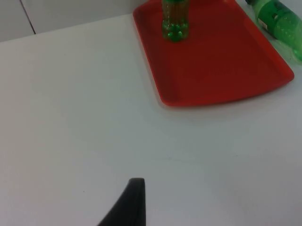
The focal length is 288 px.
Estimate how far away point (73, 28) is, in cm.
71.7
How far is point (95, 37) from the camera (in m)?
0.69
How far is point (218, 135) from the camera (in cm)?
48.4
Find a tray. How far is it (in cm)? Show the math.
Position in the image: (212, 62)
Opposite edges: (148, 62), (260, 32)
Span in the image = √((260 - 148)² + (62 - 32)²) = 116 px
True span ≈ 25.9 cm
Depth = focal length · true span / span in the image = 288 · 25.9 / 116 = 64.3 cm
